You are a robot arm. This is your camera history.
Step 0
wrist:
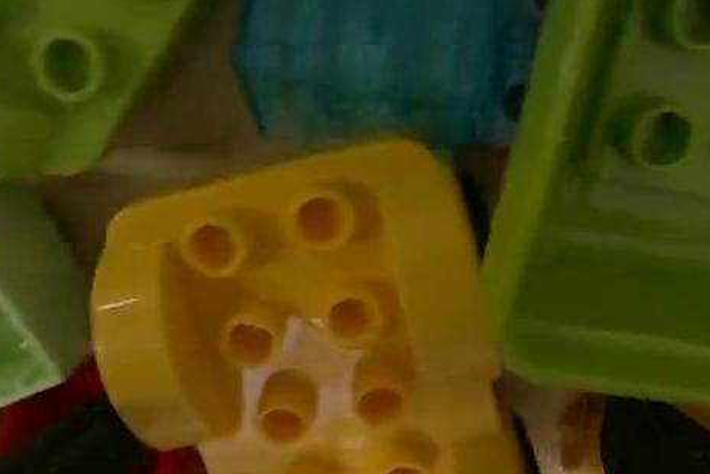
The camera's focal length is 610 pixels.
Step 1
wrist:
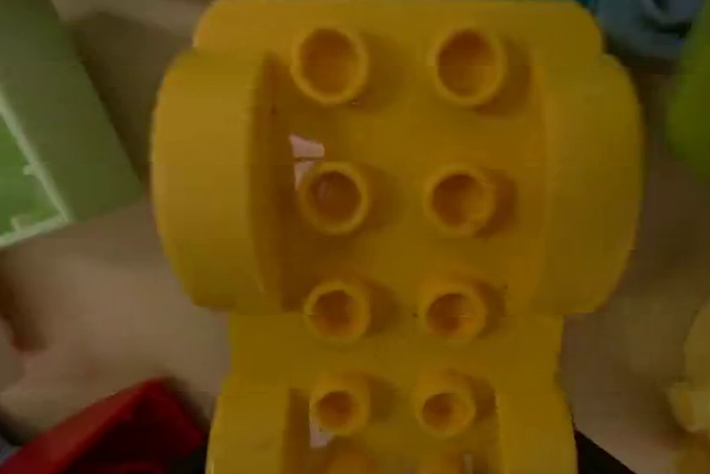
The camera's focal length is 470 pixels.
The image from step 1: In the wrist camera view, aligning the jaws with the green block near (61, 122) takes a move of 5cm to the left and 6cm up.
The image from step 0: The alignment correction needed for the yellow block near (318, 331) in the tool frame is 1cm to the left and 2cm up.
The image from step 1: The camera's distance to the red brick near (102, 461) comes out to 9cm.
